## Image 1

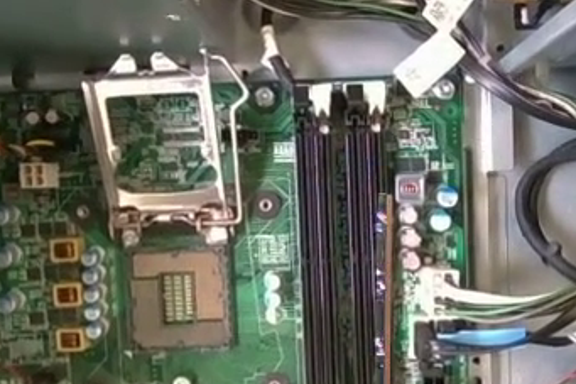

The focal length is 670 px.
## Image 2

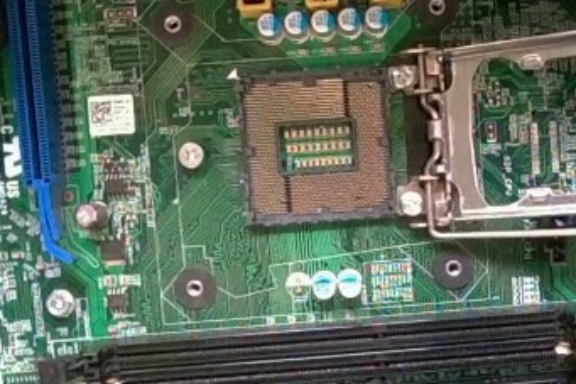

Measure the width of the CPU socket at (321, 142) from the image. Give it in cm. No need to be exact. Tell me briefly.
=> Close to 4 cm.
